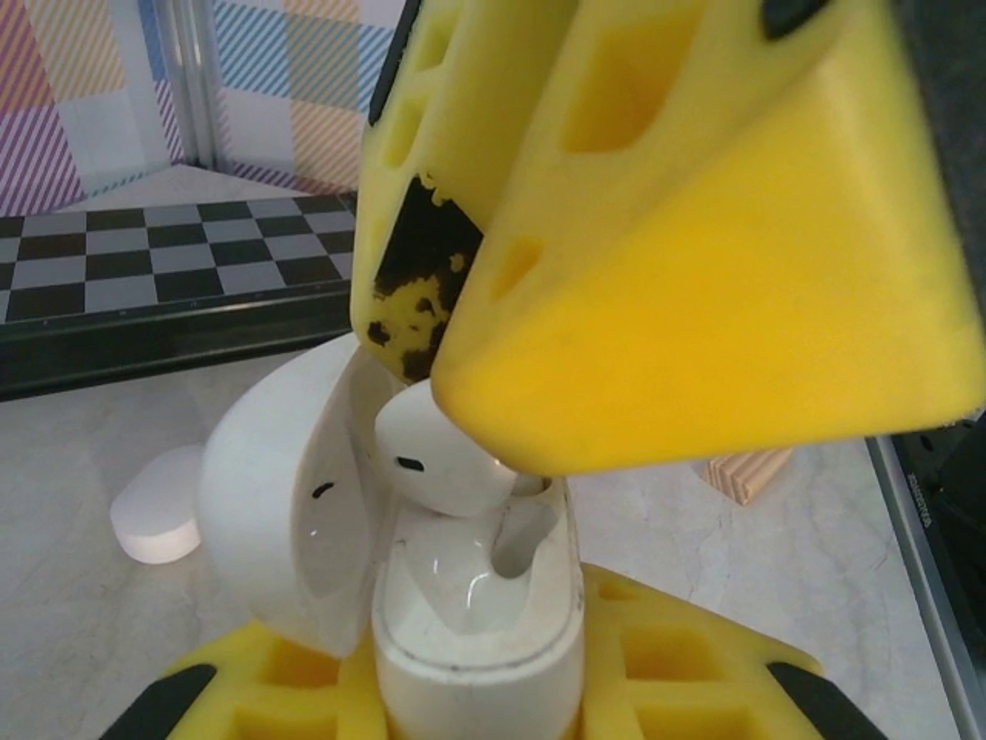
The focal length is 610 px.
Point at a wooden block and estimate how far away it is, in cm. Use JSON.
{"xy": [741, 477], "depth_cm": 34.8}
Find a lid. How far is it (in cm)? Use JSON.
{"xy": [296, 507], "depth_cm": 4.9}
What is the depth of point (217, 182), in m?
0.662
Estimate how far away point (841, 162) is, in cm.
3.0
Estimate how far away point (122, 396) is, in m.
0.365
